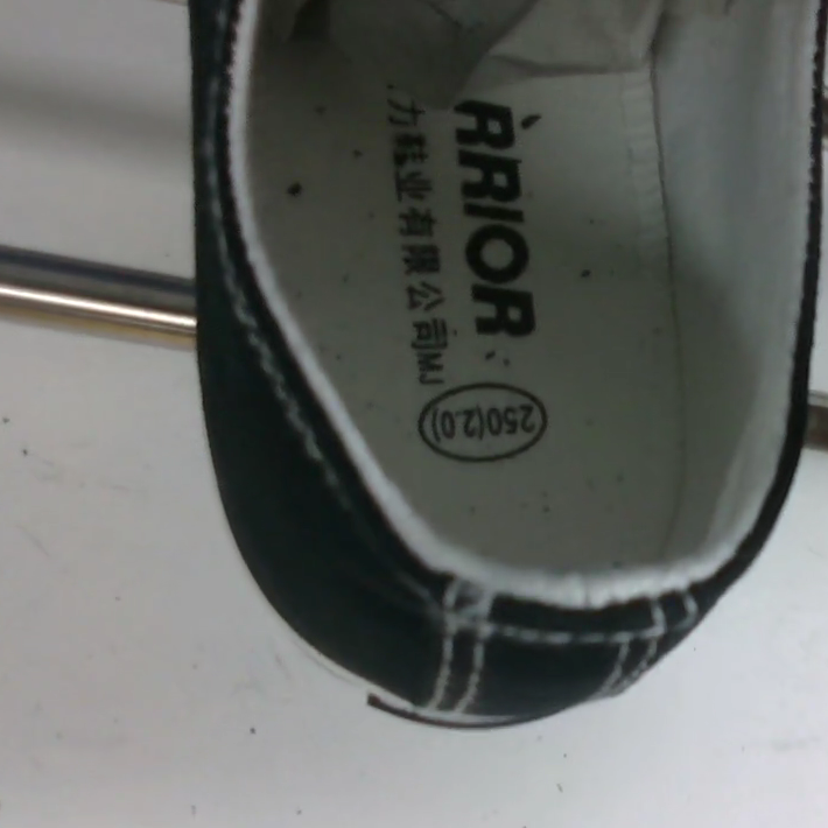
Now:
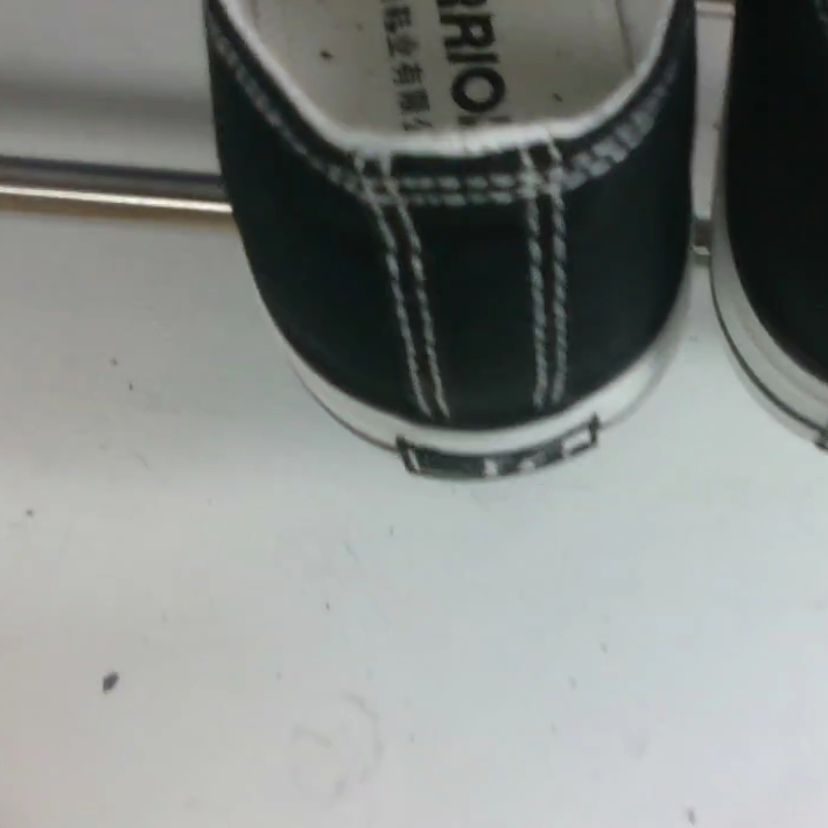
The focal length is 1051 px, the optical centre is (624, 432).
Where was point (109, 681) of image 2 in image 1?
out of view
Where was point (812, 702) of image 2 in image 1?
out of view
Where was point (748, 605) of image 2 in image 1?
[696, 740]
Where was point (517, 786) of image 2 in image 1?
out of view
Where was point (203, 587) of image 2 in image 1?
[99, 701]
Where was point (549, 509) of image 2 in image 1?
hidden
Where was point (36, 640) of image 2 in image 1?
out of view
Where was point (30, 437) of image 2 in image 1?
out of view
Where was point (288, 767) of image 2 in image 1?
out of view
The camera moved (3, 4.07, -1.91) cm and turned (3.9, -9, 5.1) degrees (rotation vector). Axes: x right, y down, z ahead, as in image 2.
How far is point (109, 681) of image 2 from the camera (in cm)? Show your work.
In image 1: out of view, so can't triangulate
Depth ~ 23.0 cm
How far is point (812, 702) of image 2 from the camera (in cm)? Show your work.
In image 1: out of view, so can't triangulate
Depth ~ 23.5 cm
